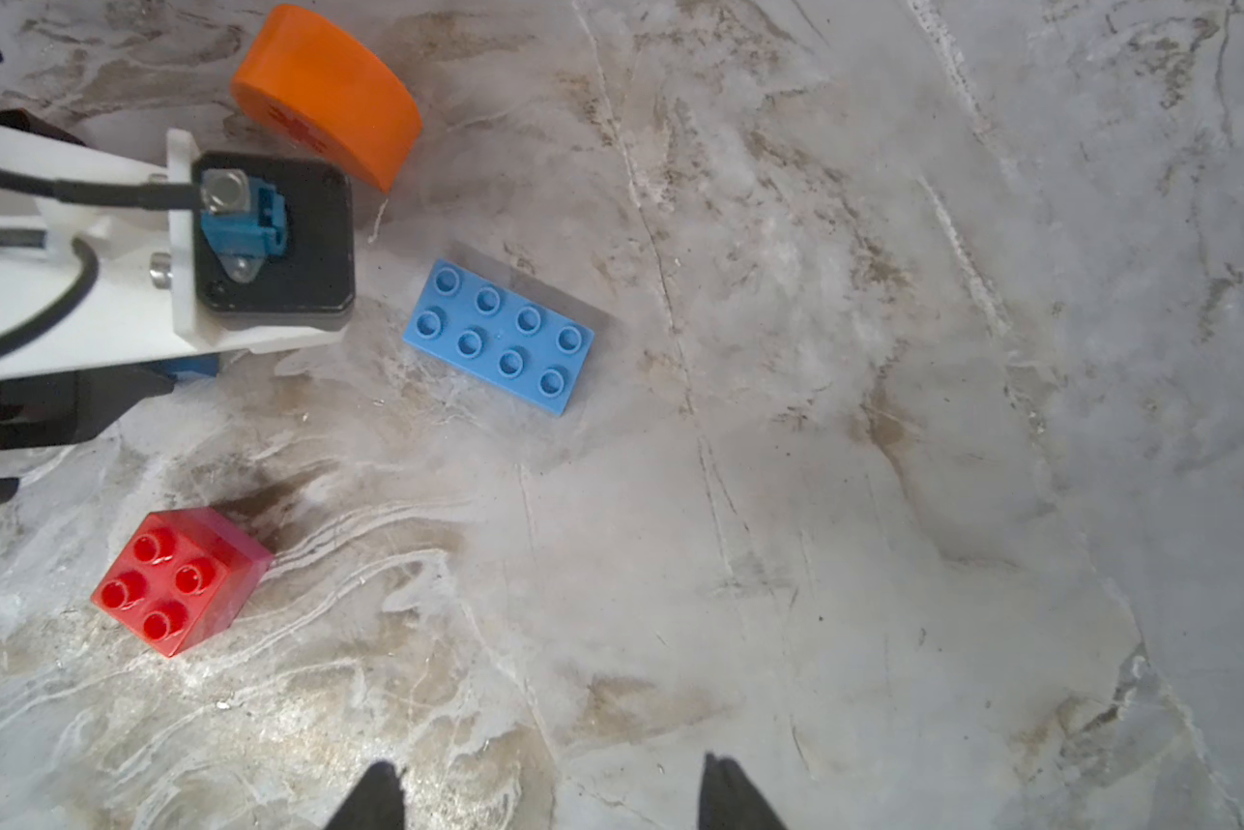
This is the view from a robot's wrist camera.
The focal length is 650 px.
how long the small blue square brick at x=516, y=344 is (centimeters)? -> 6.3 centimeters
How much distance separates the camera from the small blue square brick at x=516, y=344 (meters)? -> 0.237 meters
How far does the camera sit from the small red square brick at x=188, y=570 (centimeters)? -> 20.8 centimeters
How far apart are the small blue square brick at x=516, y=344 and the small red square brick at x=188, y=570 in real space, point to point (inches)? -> 5.0 inches
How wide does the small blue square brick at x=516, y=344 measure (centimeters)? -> 3.1 centimeters
